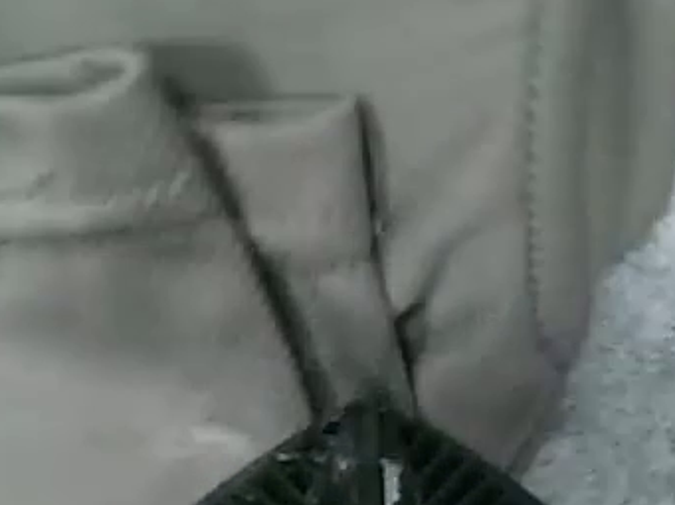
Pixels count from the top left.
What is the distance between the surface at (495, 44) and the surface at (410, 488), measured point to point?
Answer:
The surface at (495, 44) and the surface at (410, 488) are 57 mm apart.
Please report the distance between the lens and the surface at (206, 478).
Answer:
The surface at (206, 478) lies at roughly 138 mm from the camera.
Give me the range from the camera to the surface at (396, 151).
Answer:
The surface at (396, 151) sits 118 mm from the camera.
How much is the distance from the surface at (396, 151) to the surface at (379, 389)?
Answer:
In the real scene, the surface at (396, 151) and the surface at (379, 389) are separated by 35 mm, point to point.
